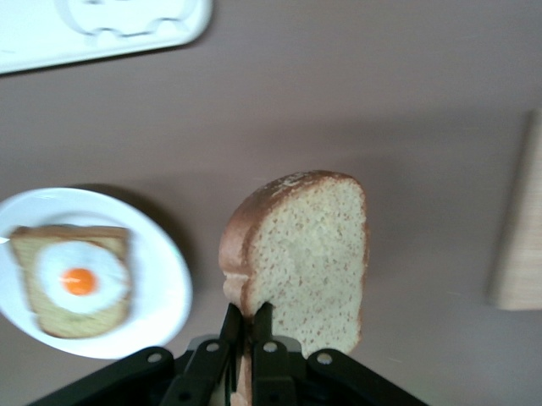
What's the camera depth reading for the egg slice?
348 mm.
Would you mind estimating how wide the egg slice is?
95 mm.
